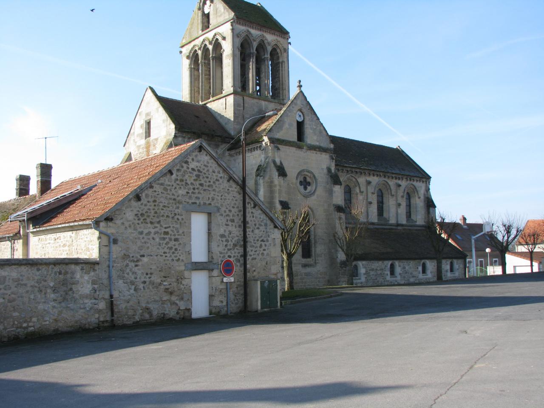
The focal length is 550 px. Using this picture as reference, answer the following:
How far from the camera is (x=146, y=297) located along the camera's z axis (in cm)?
1608

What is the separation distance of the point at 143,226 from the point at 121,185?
6.46 feet

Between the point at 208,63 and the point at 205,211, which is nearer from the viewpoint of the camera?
the point at 205,211

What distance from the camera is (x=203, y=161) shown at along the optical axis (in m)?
18.2

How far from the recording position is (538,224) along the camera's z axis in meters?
67.1

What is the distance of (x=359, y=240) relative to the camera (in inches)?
1362

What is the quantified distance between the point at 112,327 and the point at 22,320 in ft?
8.08

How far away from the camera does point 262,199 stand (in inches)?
1174

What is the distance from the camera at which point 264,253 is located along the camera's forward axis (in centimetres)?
2006

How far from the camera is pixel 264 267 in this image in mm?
20000

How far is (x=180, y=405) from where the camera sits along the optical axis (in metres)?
6.74

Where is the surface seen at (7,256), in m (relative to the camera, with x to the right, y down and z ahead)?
(-9.94, 1.99, 20.78)

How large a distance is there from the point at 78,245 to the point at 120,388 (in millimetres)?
9131

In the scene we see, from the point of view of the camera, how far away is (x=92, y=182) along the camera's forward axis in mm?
20406

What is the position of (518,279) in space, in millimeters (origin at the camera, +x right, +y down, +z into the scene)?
(15741, 4786, 35250)

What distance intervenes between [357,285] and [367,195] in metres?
8.52

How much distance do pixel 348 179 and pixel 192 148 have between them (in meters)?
22.9

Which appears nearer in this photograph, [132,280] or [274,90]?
[132,280]

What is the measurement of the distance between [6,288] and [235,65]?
24.9 m

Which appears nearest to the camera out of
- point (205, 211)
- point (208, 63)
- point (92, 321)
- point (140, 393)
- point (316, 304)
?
point (140, 393)

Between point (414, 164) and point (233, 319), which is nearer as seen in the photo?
point (233, 319)

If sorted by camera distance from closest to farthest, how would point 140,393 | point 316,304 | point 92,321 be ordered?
point 140,393, point 92,321, point 316,304

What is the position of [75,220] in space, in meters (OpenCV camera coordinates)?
(-5.74, 0.49, 16.17)
